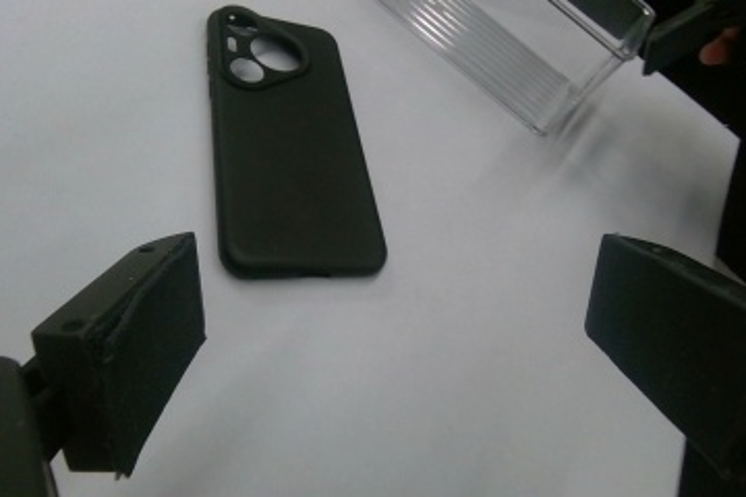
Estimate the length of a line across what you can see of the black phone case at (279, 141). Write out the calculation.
Actual size ≈ 7.7 cm
Edges: (215, 145), (360, 137)
Size in pixels = √((360 - 215)² + (145 - 137)²) = 145 px
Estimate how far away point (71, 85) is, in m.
0.207
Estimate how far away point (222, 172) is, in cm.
20.3
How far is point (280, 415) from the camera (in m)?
0.172
